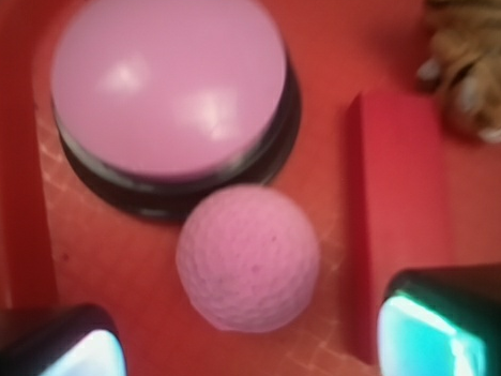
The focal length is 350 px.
the ball at (247, 257) width across: 37 mm
distance between the ball at (247, 257) and the pink button at (169, 71): 55 mm
